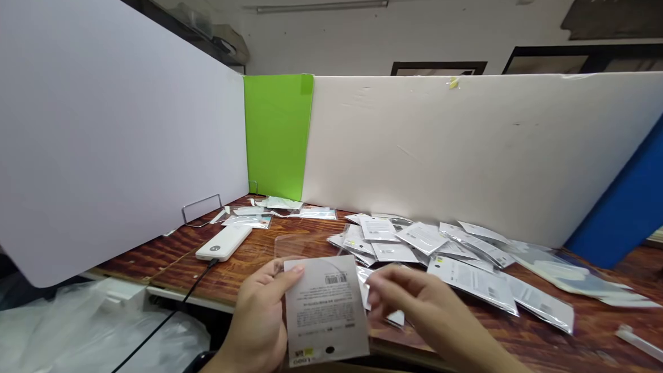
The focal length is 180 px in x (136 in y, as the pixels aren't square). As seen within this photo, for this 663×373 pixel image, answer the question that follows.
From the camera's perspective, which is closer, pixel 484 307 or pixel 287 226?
pixel 484 307

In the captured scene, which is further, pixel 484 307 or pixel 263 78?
pixel 263 78

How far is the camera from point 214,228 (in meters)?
0.483

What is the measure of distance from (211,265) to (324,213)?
41.2cm

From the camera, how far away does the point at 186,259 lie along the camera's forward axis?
1.158 ft

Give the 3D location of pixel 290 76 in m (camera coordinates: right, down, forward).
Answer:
(-0.135, -0.467, 0.567)

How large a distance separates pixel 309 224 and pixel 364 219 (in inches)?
6.91

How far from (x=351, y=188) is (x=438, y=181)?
281mm

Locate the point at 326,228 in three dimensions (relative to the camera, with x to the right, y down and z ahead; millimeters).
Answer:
(-17, 177, 560)

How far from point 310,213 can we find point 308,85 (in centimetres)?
56.8

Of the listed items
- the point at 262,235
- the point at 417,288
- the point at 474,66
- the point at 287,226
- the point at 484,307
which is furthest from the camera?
the point at 474,66

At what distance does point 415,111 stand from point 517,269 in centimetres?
60.9

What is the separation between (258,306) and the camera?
151 millimetres

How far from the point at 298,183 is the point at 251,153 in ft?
0.857

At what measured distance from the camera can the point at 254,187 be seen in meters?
0.774

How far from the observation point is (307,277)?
202 mm

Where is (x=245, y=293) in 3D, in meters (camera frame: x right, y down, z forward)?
(-0.085, 0.141, 0.167)

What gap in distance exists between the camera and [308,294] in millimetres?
194

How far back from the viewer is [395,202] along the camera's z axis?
676 millimetres

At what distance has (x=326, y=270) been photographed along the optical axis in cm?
20.9

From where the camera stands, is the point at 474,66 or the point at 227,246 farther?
the point at 474,66

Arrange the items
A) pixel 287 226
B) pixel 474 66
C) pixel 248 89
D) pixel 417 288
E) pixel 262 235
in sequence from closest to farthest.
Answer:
pixel 417 288
pixel 262 235
pixel 287 226
pixel 248 89
pixel 474 66

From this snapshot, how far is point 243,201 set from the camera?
0.712m
